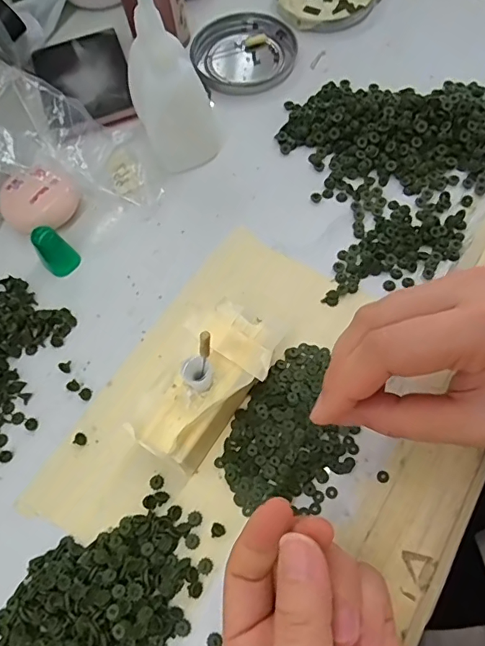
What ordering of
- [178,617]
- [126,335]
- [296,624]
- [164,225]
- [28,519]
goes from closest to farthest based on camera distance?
[296,624] → [178,617] → [28,519] → [126,335] → [164,225]

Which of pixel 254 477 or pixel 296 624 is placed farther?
pixel 254 477

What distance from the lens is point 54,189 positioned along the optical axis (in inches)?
12.14

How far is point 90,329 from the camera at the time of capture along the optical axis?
293 millimetres

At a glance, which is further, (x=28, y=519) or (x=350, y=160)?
(x=350, y=160)

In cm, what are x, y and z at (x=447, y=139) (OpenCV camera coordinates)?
(13.4, -12.0, 31.8)

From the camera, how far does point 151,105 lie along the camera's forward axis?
30.1cm

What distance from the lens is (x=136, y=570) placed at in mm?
222

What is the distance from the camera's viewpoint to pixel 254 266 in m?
0.299

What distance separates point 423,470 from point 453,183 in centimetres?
18.8

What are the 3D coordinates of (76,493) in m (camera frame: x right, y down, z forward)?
(-0.086, 0.089, 0.251)

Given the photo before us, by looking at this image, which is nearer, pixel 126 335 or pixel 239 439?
pixel 239 439

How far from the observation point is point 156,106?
0.982 ft

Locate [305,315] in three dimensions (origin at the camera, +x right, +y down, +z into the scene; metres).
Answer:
(0.037, -0.004, 0.284)

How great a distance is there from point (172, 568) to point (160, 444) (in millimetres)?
61

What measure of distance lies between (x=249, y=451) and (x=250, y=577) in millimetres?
67

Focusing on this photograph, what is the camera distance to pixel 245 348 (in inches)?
9.49

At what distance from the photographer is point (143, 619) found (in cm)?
21.1

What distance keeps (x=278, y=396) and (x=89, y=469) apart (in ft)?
0.352

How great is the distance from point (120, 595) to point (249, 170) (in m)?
0.265

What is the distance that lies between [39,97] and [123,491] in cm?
24.6

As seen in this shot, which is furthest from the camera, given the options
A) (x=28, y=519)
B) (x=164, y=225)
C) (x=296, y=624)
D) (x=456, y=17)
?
(x=456, y=17)

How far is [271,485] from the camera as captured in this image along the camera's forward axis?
241 mm
